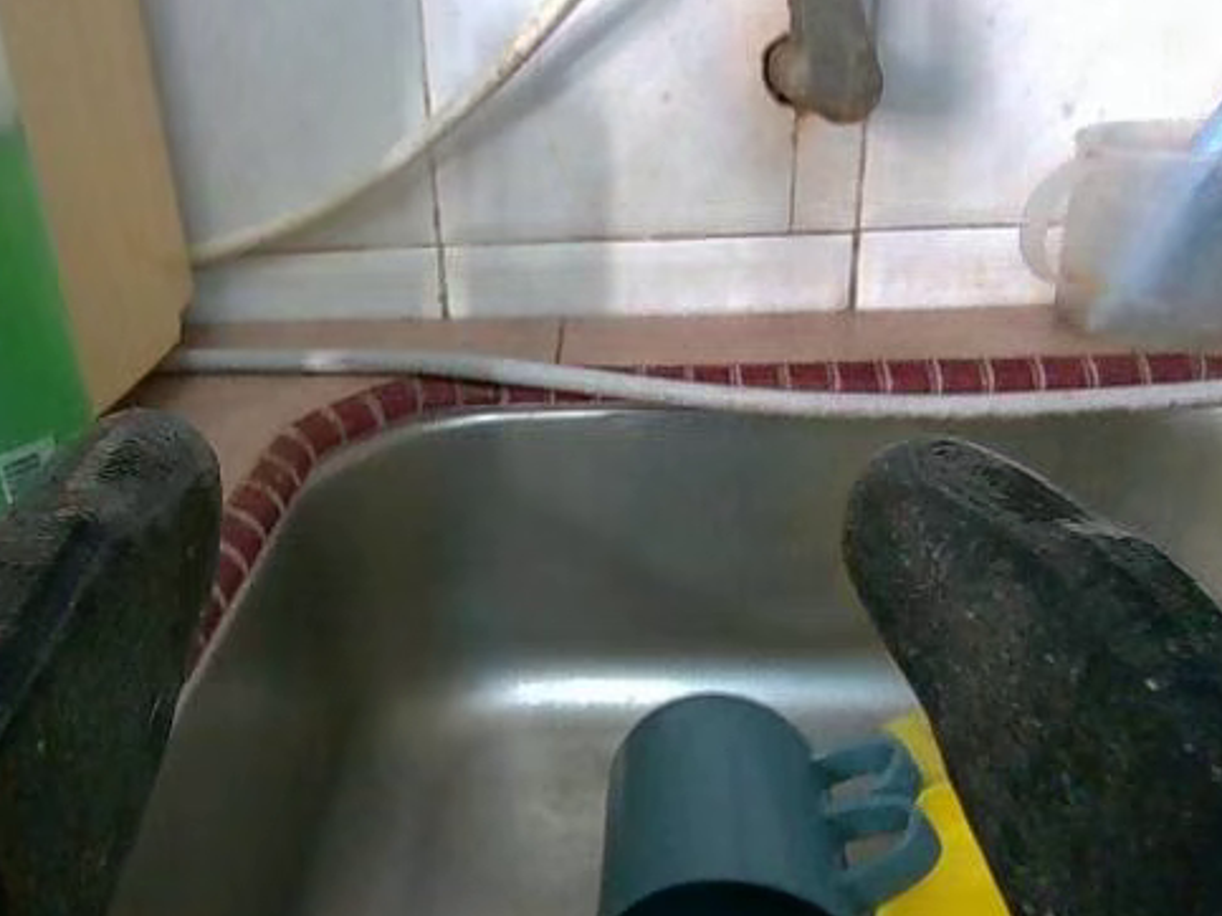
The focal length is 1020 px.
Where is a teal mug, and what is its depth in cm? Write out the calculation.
Pixel: (742, 864)
Endpoints: (603, 850), (939, 850)
Size in pixels = 939 - 603 = 336 px
Real size ≈ 10.2 cm
Depth = focal length × real size / size in pixels = 1020 × 10.2 / 336 = 31.0 cm
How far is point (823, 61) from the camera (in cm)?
36.5
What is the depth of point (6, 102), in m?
0.247
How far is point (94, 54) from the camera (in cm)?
38.2
